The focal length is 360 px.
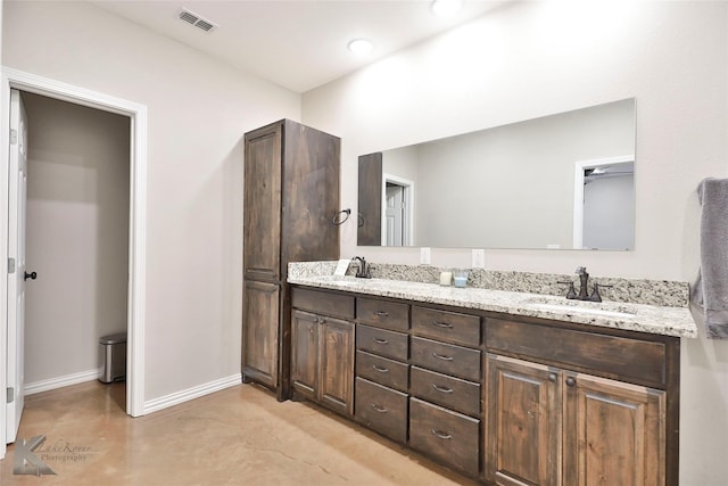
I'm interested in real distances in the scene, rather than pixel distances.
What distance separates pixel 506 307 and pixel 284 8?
7.70 feet

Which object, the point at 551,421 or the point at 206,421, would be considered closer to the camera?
the point at 551,421

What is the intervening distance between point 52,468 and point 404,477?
1903 millimetres

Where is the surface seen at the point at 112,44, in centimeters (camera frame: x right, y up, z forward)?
(-175, 137, 247)

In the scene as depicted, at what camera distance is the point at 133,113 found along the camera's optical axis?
257cm

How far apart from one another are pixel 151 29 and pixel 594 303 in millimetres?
3457

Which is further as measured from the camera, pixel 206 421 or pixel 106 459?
pixel 206 421

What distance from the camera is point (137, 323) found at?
257 cm

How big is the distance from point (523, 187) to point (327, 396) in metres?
1.95

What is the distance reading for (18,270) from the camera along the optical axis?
2.27m

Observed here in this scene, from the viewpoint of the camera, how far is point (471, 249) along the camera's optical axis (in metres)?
2.46

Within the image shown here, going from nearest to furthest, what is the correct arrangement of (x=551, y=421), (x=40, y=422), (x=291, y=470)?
(x=551, y=421) → (x=291, y=470) → (x=40, y=422)

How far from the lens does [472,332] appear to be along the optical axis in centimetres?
180

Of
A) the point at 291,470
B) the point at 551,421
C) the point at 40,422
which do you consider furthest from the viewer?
the point at 40,422

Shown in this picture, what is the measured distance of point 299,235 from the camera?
2.94 metres

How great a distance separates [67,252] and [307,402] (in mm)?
2465

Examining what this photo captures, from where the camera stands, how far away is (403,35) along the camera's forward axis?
8.84ft

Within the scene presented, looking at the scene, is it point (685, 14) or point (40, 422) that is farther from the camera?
point (40, 422)

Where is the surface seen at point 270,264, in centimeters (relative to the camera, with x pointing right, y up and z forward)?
(-77, -18, 292)

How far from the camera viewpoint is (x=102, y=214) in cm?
332

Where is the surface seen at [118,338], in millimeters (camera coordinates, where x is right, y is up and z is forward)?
(-2207, -860, 3203)

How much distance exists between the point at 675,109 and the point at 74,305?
14.8ft

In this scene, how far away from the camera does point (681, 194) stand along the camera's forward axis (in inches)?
68.4
